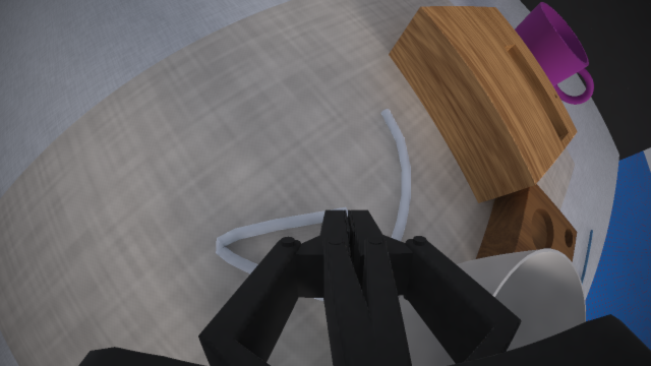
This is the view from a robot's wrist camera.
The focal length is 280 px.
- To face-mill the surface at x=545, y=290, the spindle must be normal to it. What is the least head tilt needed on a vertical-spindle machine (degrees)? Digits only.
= 87
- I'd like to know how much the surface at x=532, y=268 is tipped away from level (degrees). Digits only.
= 87
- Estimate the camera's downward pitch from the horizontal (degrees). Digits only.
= 70
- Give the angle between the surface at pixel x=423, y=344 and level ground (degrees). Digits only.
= 87
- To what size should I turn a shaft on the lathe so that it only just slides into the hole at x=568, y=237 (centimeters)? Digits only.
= 1.6
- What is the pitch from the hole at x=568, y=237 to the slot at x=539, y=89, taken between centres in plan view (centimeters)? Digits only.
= 11.5
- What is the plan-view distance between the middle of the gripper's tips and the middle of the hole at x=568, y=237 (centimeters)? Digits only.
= 18.3
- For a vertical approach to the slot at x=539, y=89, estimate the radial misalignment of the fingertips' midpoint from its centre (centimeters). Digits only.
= 18.0
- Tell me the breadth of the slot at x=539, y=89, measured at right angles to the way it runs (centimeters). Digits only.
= 2.3
